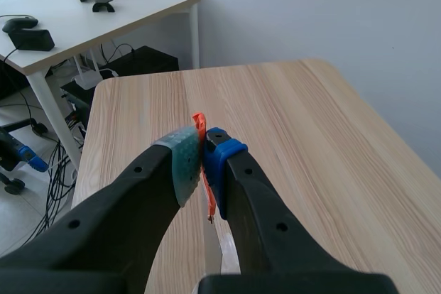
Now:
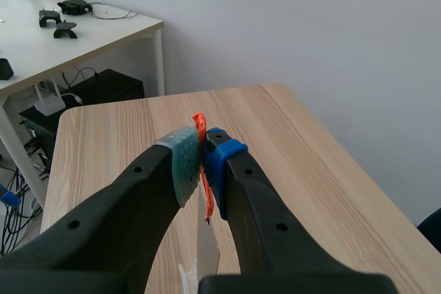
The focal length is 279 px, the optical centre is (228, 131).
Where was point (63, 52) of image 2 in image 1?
[101, 25]
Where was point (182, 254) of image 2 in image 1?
[212, 229]
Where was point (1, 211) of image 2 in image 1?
[45, 179]
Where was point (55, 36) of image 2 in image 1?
[94, 10]
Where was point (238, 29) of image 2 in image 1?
[279, 1]
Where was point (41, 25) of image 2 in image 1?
[81, 0]
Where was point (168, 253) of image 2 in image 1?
[198, 227]
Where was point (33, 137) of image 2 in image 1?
[73, 110]
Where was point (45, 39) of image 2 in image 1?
[84, 13]
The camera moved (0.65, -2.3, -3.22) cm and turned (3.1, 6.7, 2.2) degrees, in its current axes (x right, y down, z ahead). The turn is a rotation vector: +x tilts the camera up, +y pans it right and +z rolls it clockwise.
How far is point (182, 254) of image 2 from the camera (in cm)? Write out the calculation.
Same point in image 1: (212, 229)
Lens distortion: small
Without the rotation = (212, 229) rotated by (-3.1, -6.7, -2.2) degrees = (182, 249)
Shift in y = 249 - 254 = -5 px, too small to triangulate
Depth ≈ 41.9 cm
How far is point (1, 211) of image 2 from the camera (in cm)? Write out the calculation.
Same point in image 1: (45, 179)
Lens distortion: too large to triangulate
Depth ≈ 121.8 cm
